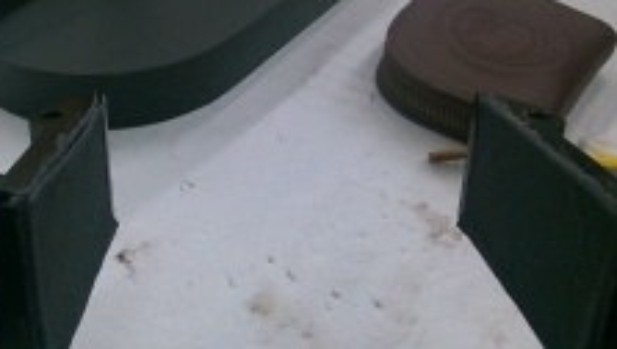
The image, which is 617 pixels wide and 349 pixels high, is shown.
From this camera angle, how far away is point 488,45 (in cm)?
27.5

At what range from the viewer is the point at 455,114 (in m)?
0.26

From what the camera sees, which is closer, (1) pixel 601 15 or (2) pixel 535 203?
(2) pixel 535 203

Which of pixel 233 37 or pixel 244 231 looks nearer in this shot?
pixel 244 231

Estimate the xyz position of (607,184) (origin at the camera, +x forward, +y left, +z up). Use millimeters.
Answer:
(82, -38, -1)

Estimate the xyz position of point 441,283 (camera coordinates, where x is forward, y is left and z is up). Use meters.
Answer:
(0.214, -0.044, -0.037)

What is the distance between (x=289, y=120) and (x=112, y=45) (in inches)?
3.91

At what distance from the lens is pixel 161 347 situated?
18.2cm

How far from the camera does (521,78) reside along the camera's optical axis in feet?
0.86

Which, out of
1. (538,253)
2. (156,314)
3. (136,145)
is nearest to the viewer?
(538,253)

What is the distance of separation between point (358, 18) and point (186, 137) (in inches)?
5.29

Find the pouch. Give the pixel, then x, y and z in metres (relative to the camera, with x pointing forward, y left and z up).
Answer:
[499,48], at (0.274, -0.084, 0.056)

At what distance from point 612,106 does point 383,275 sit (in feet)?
0.53

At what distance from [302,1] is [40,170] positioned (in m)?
0.24

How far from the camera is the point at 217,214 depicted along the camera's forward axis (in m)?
0.22

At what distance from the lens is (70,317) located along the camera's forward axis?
8.5cm

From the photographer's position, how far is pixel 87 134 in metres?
0.09

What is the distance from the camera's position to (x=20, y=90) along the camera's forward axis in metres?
0.23
